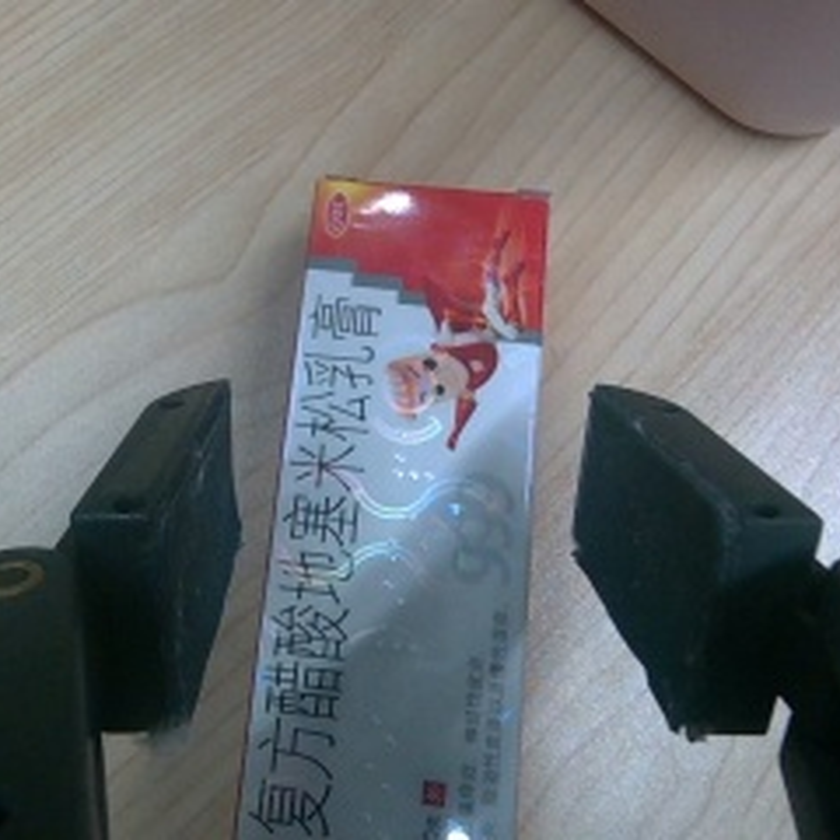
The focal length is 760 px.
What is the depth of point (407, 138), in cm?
15.5
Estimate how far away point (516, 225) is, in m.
0.124
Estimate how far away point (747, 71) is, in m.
0.140
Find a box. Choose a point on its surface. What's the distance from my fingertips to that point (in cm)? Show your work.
Where the fingertips would meet: at (408, 464), depth ≈ 11.2 cm
Box: at (383, 736), depth ≈ 10.7 cm
Ahead = object depth − fingertip depth = 10.7 − 11.2 = -0.5 cm
Right of the fingertips ≈ -0.4 cm
Down from the fingertips ≈ 3.8 cm
Total distance = √(ahead² + right² + down²) = √((-0.5)² + (-0.4)² + 3.8²) = 3.9 cm
